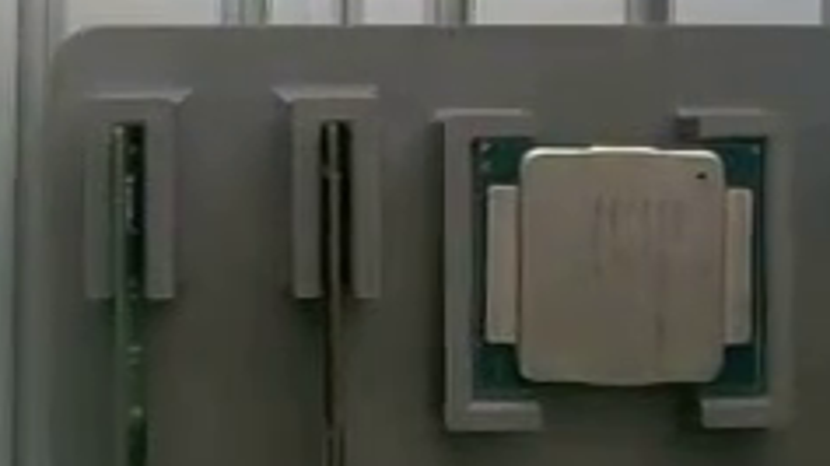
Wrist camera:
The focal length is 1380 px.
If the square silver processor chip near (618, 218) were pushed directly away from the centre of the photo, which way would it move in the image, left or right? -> right
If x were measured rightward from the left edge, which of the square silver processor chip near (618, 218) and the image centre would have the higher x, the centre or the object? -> the object
